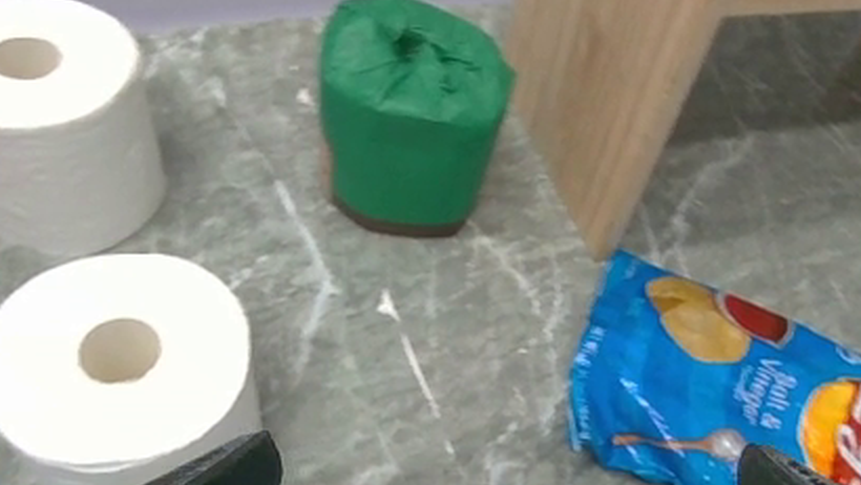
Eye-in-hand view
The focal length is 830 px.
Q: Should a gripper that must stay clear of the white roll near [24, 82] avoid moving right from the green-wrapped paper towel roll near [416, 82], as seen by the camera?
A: no
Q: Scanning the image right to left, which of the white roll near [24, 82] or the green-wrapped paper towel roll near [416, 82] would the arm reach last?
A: the white roll
